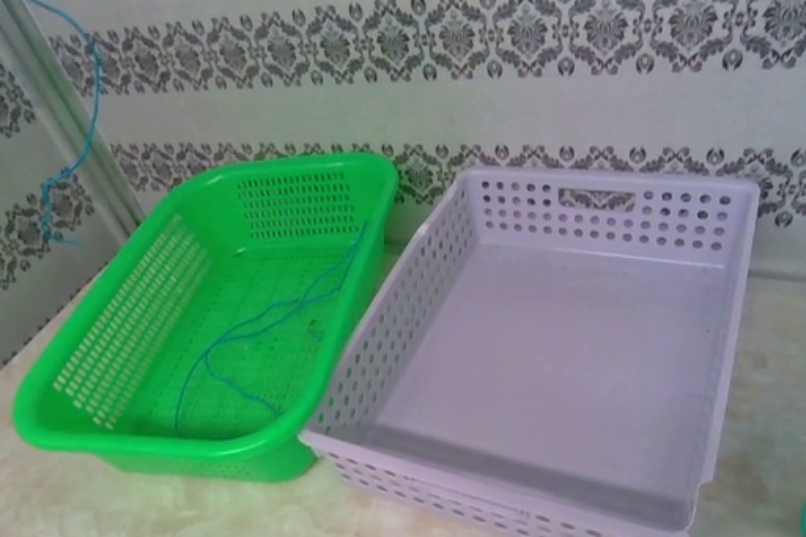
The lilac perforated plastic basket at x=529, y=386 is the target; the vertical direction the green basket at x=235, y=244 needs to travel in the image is down.
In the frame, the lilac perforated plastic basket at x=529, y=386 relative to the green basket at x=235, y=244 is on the right.
